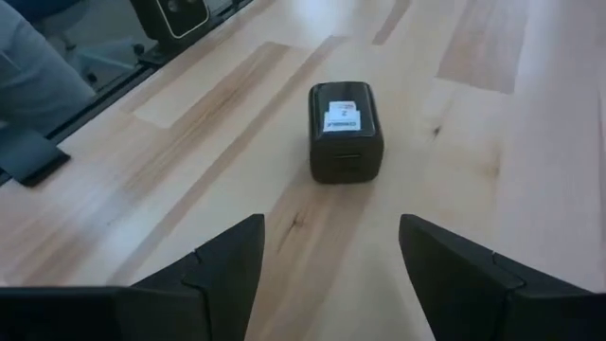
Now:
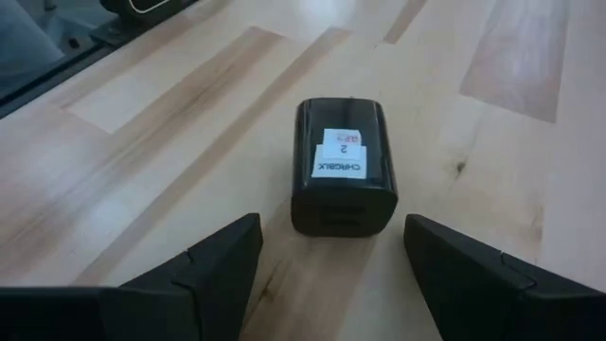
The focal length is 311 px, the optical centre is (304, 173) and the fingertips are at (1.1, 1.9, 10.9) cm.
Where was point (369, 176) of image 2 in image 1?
[363, 128]
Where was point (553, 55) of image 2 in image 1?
[513, 43]
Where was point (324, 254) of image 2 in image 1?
[335, 196]
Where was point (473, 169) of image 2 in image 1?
[448, 131]
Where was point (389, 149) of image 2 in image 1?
[377, 112]
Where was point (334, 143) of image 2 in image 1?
[337, 110]
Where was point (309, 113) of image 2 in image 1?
[318, 92]
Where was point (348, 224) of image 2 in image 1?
[351, 169]
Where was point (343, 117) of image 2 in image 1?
[342, 93]
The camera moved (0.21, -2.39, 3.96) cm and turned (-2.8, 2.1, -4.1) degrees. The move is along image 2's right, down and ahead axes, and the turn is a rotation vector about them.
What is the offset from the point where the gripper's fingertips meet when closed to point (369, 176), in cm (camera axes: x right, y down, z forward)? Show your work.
Match in image 1: (363, 128)
Lens distortion: small
Without the rotation = (363, 128) rotated by (2.8, -2.1, 4.1) degrees = (355, 117)
Parallax in y = 117 − 176 = -59 px
Pixels from centre = 117 − 173 = -56 px
Depth = (focal length × move down − pixels from centre × move ahead) ÷ parallax = (311 × (-2.39) − (-56) × 3.96) ÷ (-59) = (-743.29 − (-221.76)) ÷ (-59) = -521.53 ÷ (-59) = 8.8 cm
Right of the camera = (x − centre x) × depth ÷ focal length = (369 − 304) × 8.8 ÷ 311 = 1.8 cm
Down from the camera = (y − centre y) × depth ÷ focal length = (176 − 173) × 8.8 ÷ 311 = 0.1 cm
From the fingertips = (right, down, depth) − fingertips = (1.8, 0.1, 8.8) − (1.1, 1.9, 10.9) = (0.7, -1.8, -2.1) cm
Would closing now pinch that exact spot? no
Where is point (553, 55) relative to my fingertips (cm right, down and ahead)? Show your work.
Match in image 1: (513, 43)
Lens distortion: small
Without the rotation = (513, 43) rotated by (2.8, -2.1, 4.1) degrees = (510, 43)
Parallax in x = 510 − 553 = -43 px
Pixels from centre = 510 − 304 = 206 px
Depth = (focal length × move right − pixels from centre × move ahead) ÷ parallax = (311 × 0.21 − 206 × 3.96) ÷ (-43) = (65.31 − 815.76) ÷ (-43) = -750.45 ÷ (-43) = 17.5 cm
Right of the camera ≈ 14.2 cm
Down from the camera ≈ -6.7 cm
From the fingertips = (right, down, depth) − fingertips = (14.2, -6.7, 17.5) − (1.1, 1.9, 10.9) = (13.1, -8.6, 6.6) cm
Would closing now pinch that exact spot? no
